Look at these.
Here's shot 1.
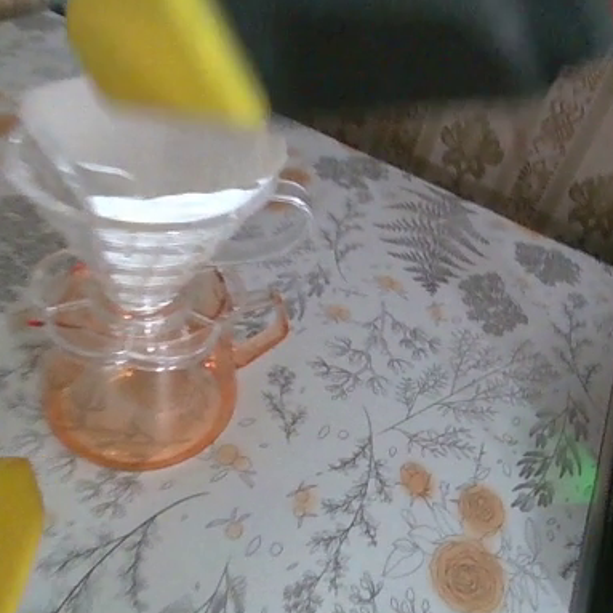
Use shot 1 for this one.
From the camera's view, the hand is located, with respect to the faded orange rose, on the left.
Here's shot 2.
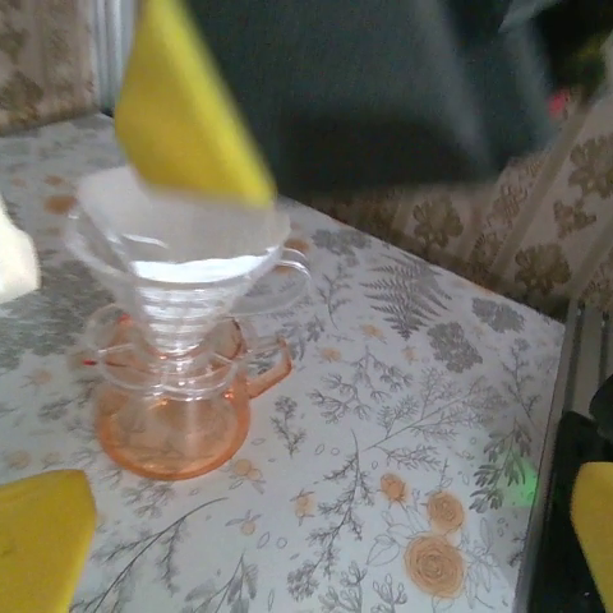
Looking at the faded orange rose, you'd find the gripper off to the left in this shot.
